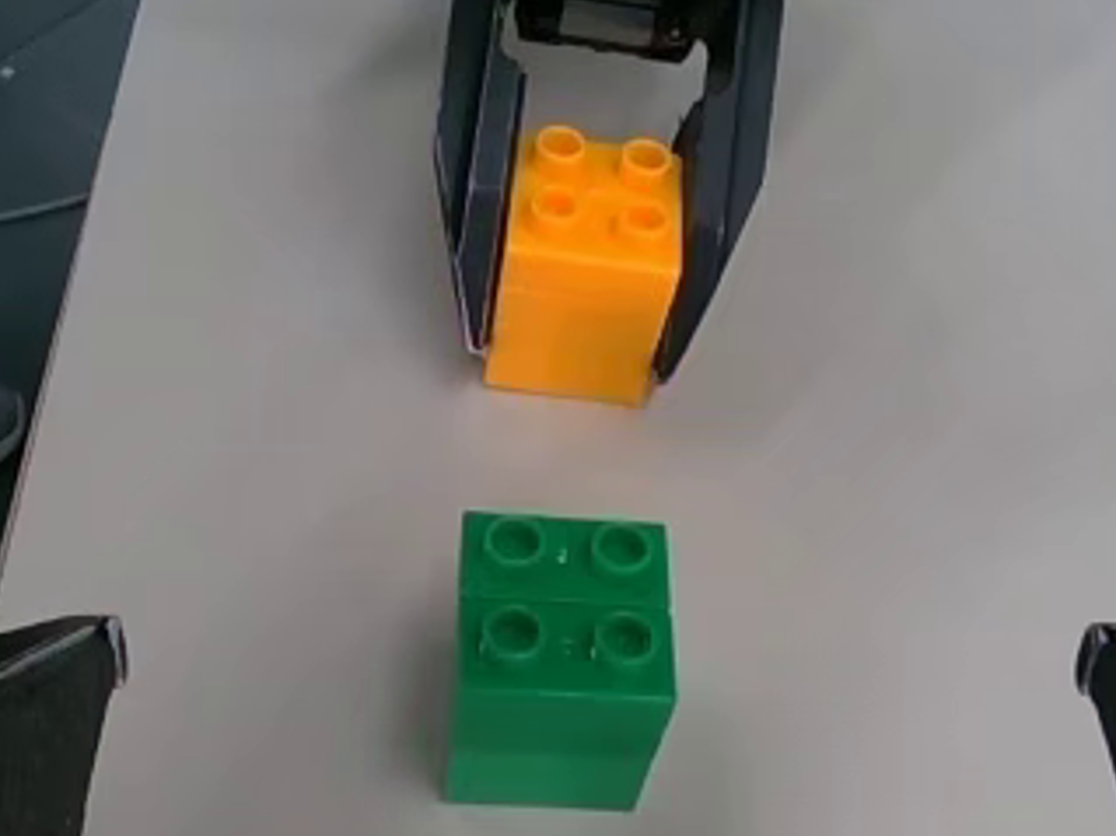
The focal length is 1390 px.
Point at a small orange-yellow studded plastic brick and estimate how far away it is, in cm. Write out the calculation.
Pixel: (589, 271)
Edges: (571, 394), (608, 145)
Apparent span = sqrt((608 - 571)^2 + (394 - 145)^2) = 252 px
True span: about 4.5 cm
Distance from the camera = focal length * true span / apparent span = 1390 * 4.5 / 252 = 24.8 cm
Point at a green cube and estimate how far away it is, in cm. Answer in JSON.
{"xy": [564, 683], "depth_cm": 18.9}
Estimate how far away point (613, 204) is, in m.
0.240
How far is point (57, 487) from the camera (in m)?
0.242
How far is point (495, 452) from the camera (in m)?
0.254
